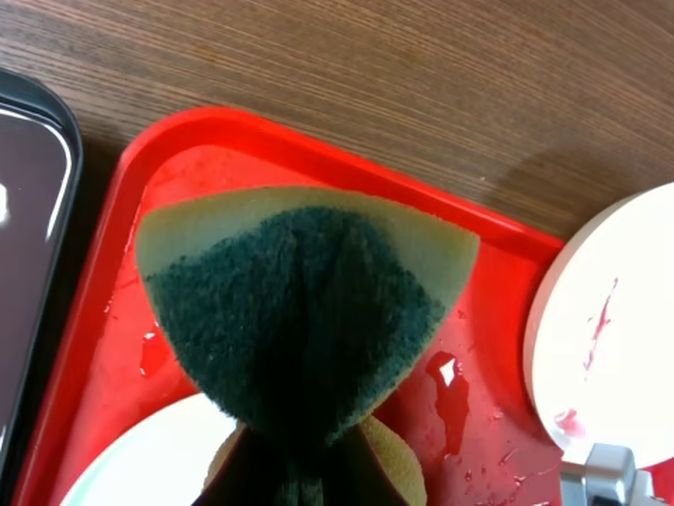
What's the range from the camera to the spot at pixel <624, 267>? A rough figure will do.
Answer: 28 cm
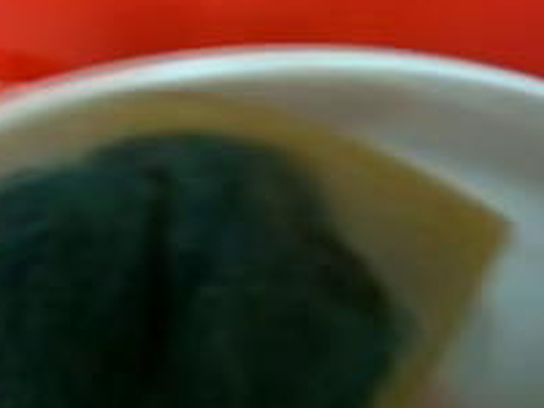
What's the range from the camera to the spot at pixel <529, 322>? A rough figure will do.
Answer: 11 cm
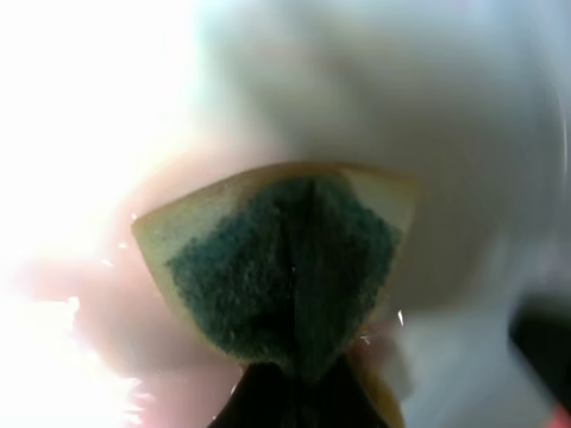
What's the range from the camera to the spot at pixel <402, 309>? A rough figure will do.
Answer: 11 cm
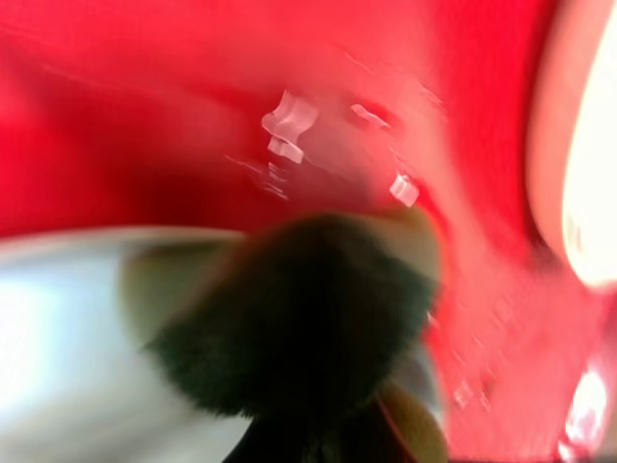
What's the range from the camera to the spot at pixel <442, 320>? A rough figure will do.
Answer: 15 cm
